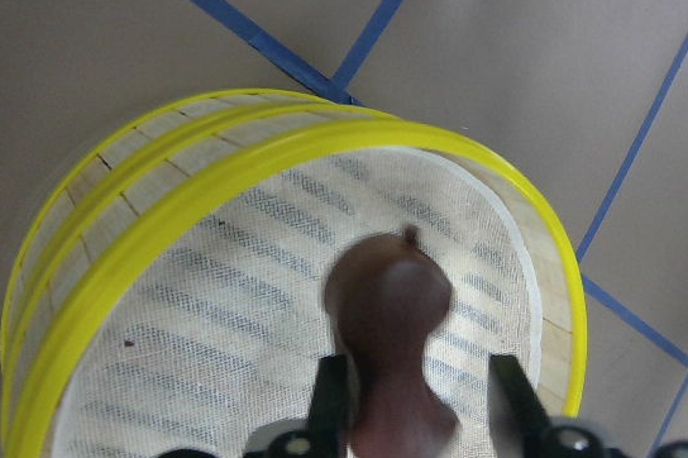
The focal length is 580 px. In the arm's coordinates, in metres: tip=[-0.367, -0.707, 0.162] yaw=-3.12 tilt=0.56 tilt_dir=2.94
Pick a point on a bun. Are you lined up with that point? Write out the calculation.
Bun: at (387, 329)
Where the gripper would land: (416, 388)
Error right in the picture ≈ -0.008 m
Error up in the picture ≈ 0.018 m
Picture right, in the arm's axes = (cos(yaw), sin(yaw)) = (cos(-3.12), sin(-3.12)) = (-1.000, -0.022)
Picture up, in the arm's axes = (-sin(yaw), cos(yaw)) = (0.022, -1.000)
Move = error right * picture right + error up * picture up = -0.008 * (-1.000, -0.022) + 0.018 * (0.022, -1.000) = (0.008, -0.018) m
Target = tip + move = (-0.367, -0.707) + (0.008, -0.018) = (-0.359, -0.725) m
Distance to move = sqrt(0.008^2 + (-0.018)^2) = 0.01970 m
Lined up (within 0.02 m)? 0.01970 < 0.02, so yes
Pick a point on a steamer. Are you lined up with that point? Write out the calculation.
Steamer: at (281, 146)
Where the gripper would land: (416, 388)
Error right in the picture ≈ -0.020 m
Error up in the picture ≈ 0.063 m
Picture right, in the arm's axes = (cos(yaw), sin(yaw)) = (cos(-3.12), sin(-3.12)) = (-1.000, -0.022)
Picture up, in the arm's axes = (-sin(yaw), cos(yaw)) = (0.022, -1.000)
Move = error right * picture right + error up * picture up = -0.020 * (-1.000, -0.022) + 0.063 * (0.022, -1.000) = (0.021, -0.063) m
Target = tip + move = (-0.367, -0.707) + (0.021, -0.063) = (-0.346, -0.770) m
Distance to move = sqrt(0.021^2 + (-0.063)^2) = 0.066 m
Lined up (within 0.02 m)? 0.066 >= 0.02, so no
